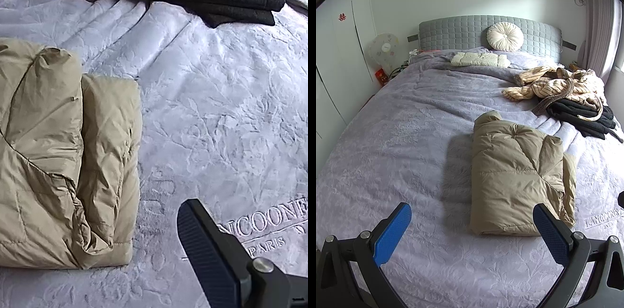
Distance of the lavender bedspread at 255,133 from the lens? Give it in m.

0.439

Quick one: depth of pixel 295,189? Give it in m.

0.407

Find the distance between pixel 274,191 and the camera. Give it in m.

0.402

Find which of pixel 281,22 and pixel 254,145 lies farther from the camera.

pixel 281,22

